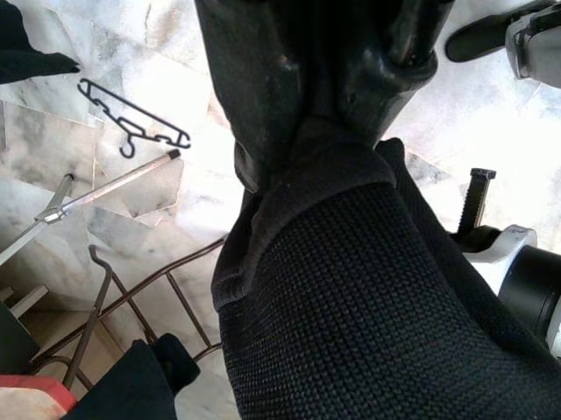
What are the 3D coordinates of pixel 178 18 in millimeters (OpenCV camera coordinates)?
(-241, -463, 826)

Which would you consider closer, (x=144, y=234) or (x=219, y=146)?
(x=219, y=146)

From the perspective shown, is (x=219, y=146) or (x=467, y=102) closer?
(x=467, y=102)

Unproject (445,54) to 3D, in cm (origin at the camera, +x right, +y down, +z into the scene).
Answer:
(33.8, -33.1, 72.1)

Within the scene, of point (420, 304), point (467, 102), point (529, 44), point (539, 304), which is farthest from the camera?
point (467, 102)

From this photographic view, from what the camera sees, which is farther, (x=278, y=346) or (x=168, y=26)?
(x=168, y=26)

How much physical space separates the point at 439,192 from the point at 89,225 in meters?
1.14

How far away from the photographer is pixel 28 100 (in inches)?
40.99

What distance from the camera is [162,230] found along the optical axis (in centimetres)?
116.8

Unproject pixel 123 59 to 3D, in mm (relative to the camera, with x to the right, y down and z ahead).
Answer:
(-406, -404, 905)

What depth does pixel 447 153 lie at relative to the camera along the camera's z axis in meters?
0.82

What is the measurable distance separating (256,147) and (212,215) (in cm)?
104.2

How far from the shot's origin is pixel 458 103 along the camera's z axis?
76.8 centimetres

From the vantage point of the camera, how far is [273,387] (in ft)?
0.22

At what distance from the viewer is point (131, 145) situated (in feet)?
3.37

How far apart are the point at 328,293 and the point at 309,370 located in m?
0.01

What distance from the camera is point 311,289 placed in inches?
2.34

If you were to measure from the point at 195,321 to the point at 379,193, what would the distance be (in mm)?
1200

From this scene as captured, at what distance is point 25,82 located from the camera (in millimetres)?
1014

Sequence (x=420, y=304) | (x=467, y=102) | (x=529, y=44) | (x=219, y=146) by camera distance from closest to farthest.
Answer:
(x=420, y=304)
(x=529, y=44)
(x=467, y=102)
(x=219, y=146)

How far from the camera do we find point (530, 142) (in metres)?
0.77

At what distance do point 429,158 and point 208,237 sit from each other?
69.0 centimetres

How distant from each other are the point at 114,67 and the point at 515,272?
100.8 centimetres
